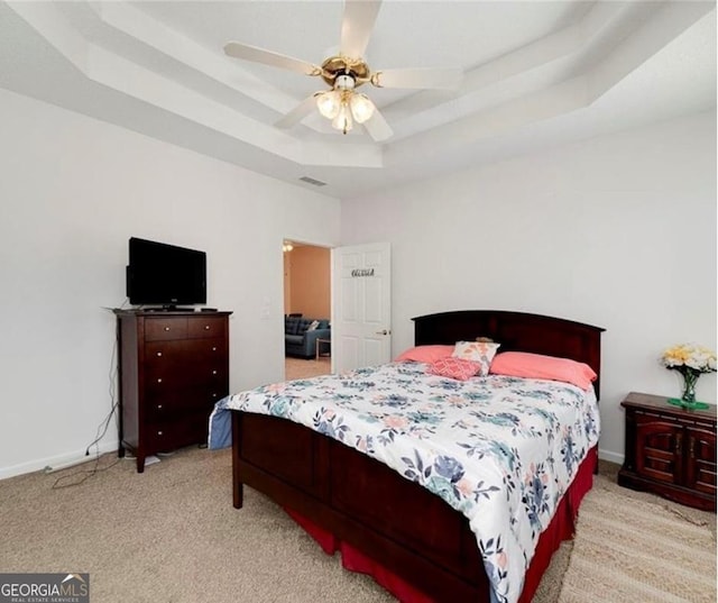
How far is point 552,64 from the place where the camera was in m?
2.61

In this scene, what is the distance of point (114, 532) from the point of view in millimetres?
2074

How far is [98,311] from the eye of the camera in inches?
122

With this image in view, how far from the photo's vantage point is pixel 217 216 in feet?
12.9

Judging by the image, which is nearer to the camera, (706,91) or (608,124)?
(706,91)

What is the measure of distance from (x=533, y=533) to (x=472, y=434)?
0.43 m

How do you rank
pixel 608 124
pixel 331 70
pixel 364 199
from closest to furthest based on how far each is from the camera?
pixel 331 70, pixel 608 124, pixel 364 199

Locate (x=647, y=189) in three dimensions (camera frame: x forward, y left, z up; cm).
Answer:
(297, -232, 90)

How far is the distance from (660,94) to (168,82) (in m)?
3.60

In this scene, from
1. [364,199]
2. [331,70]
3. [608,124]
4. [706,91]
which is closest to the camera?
[331,70]

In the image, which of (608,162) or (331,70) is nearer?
(331,70)

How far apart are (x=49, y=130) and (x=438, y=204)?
358 cm

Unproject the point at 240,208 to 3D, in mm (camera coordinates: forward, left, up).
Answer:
(4148, 1327, 1044)

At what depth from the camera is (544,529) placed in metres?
1.60

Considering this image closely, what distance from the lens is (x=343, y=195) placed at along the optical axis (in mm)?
5098

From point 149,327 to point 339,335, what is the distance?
8.93ft

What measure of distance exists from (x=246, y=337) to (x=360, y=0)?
11.1ft

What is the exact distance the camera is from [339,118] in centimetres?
236

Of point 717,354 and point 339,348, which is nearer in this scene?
point 717,354

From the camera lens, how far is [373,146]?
158 inches

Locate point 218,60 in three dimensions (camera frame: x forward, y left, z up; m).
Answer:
(2.77, 1.06, 1.81)

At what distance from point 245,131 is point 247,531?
10.5ft

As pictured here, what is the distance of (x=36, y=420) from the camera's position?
2.81 meters
